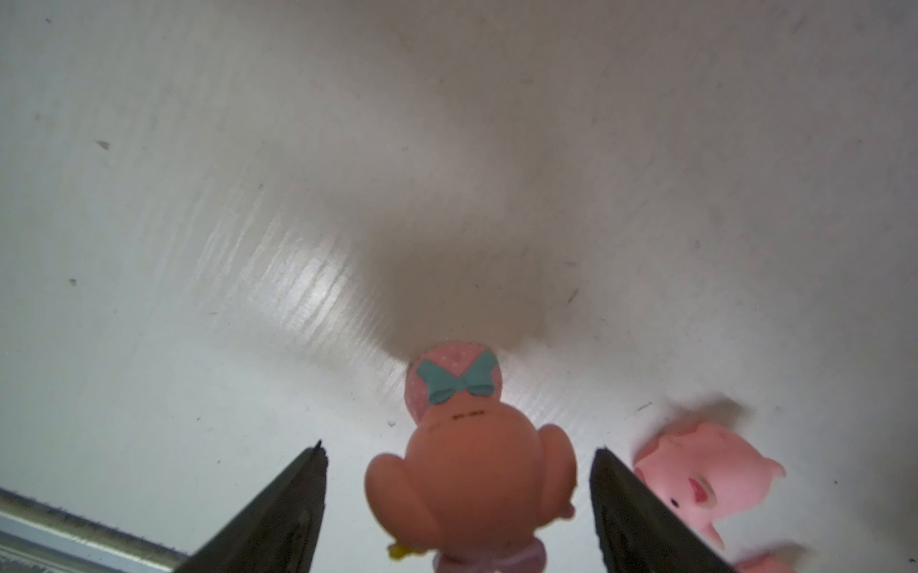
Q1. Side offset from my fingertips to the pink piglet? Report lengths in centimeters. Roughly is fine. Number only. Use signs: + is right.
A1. +10

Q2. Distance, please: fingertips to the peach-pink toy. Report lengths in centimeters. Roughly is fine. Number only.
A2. 2

